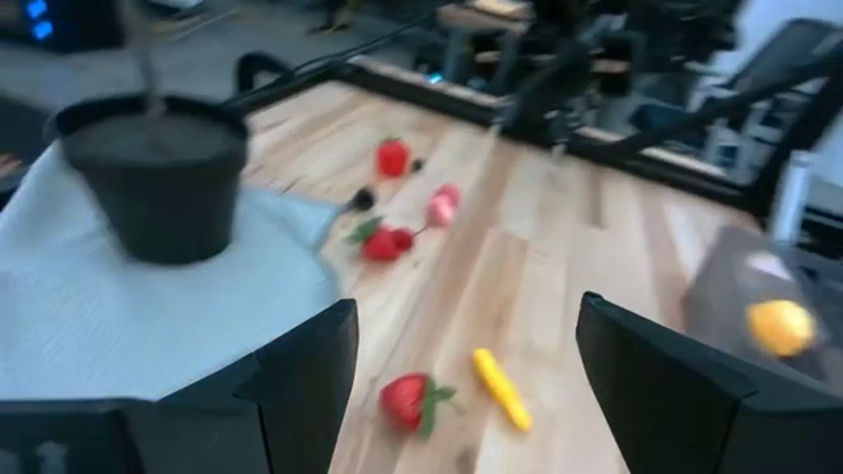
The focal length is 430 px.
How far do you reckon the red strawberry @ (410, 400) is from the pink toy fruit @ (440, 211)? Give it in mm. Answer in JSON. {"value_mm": 229}
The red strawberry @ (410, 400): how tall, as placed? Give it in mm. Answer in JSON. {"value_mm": 29}
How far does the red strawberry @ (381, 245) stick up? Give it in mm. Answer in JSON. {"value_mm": 27}
